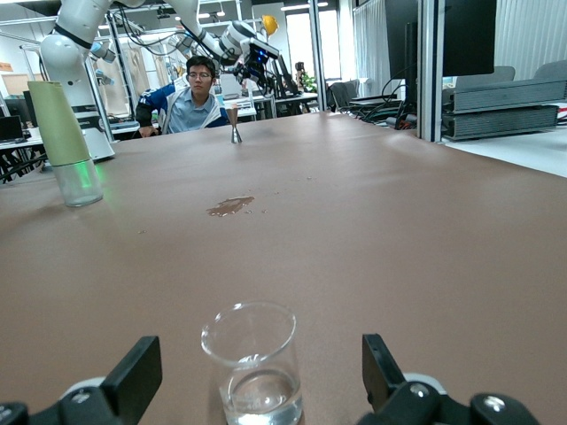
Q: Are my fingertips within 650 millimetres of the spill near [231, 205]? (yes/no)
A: Yes.
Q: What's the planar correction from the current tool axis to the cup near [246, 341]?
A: 12 millimetres left, 21 millimetres down.
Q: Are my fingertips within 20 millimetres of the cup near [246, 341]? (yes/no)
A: No.
